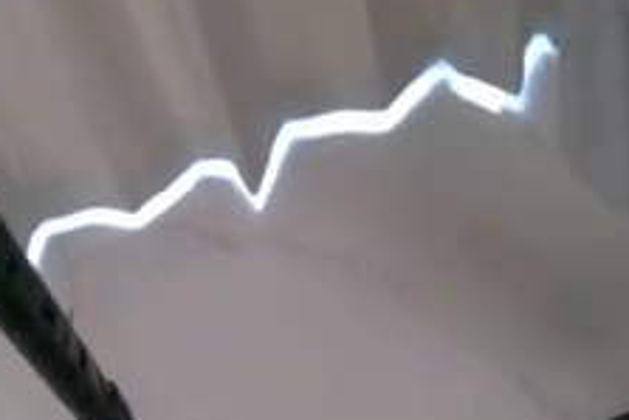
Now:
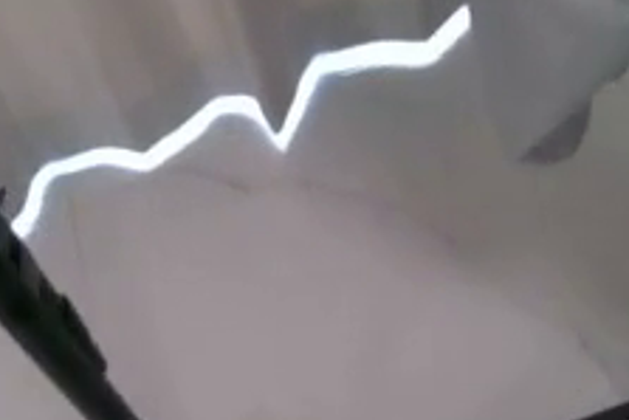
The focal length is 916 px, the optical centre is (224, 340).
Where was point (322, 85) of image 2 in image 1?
[292, 150]
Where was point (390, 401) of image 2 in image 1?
out of view
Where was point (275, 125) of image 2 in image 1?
[251, 186]
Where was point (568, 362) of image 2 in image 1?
[511, 402]
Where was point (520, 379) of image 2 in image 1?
[472, 417]
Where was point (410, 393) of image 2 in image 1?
out of view
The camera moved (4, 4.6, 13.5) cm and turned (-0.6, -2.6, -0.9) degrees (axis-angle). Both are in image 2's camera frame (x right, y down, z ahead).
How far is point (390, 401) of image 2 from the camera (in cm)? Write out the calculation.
Match in image 1: out of view, so can't triangulate
Estimated depth ≈ 98.7 cm
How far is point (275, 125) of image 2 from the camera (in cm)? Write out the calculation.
Match in image 1: (251, 186)
Lens distortion: small
With the camera's turn undone = (251, 186) rotated by (0.6, 2.6, 0.9) degrees = (295, 177)
Shift in y = 177 - 125 = 52 px
Pixels from centre = 177 - 340 = -163 px
Depth = (focal length · move down - pixels from centre · move ahead) / shift = (916 · 4.6 - (-163) · 13.5) / 52 = (4213.6 - (-2200.5)) / 52 = 6414.1 / 52 = 123.3 cm
